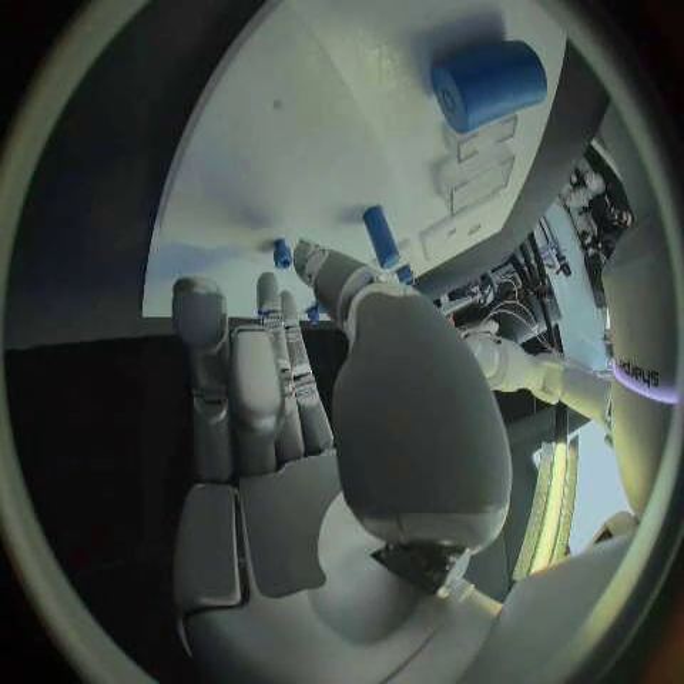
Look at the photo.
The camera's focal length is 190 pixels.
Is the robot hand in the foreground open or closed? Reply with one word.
Open
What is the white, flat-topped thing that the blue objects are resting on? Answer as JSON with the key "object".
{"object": "table"}
Say how much deeper the spot at x=277, y=194 sits than the spot at x=201, y=170. Round it. Write numbers in words.
four centimetres
Work out whether the spot at x=453, y=183 or the spot at x=352, y=248 is the more distant one.
the spot at x=352, y=248
For this image, is the peg located at x=382, y=235 less than 20 centimetres away from the camera?
yes
Does the spot at x=252, y=261 appear deeper in the image than the spot at x=396, y=150?
yes
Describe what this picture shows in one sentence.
A fisheye view from a robot's wrist shows a grey robotic hand reaching toward a white table with blue cylindrical objects on it, with another part of the robot and a cluttered workspace at the right.
